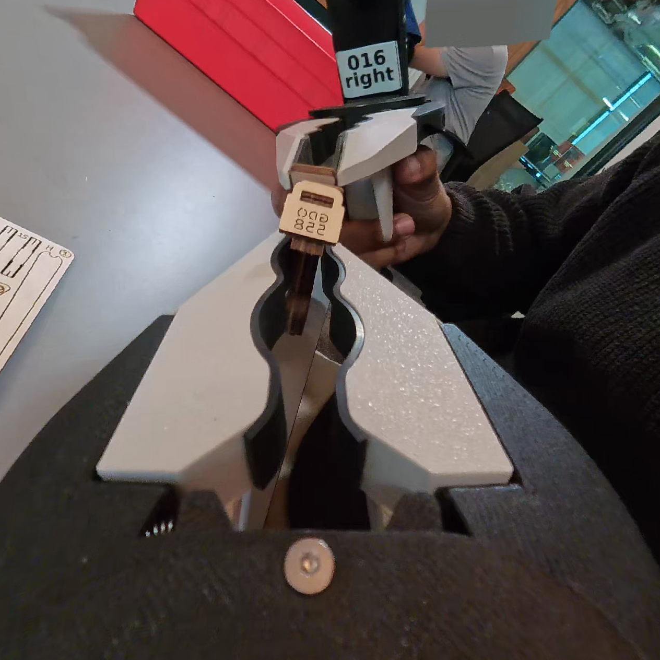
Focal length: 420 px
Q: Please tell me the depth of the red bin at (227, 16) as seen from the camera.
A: 0.389 m or so.
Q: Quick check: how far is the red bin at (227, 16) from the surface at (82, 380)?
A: About 0.409 m apart.
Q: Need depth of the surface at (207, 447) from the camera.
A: Approximately 0.070 m.
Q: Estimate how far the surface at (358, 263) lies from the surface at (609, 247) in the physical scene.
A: About 0.279 m, straight-line.
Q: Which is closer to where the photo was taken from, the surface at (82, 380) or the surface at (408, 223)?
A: The surface at (82, 380) is in front.
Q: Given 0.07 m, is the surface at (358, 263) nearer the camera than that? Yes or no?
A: No
